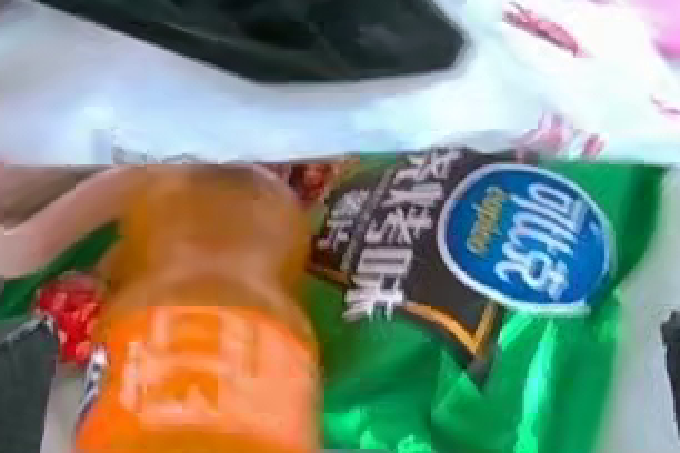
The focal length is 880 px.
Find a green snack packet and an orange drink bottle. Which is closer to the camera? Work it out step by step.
Green snack packet: at (503, 316), depth ~ 20.1 cm
Orange drink bottle: at (183, 414), depth ~ 17.4 cm
Depths: 17.4 < 20.1
Closer to the camera: orange drink bottle
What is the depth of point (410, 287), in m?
0.21
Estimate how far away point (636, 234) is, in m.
0.21
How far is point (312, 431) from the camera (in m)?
0.19
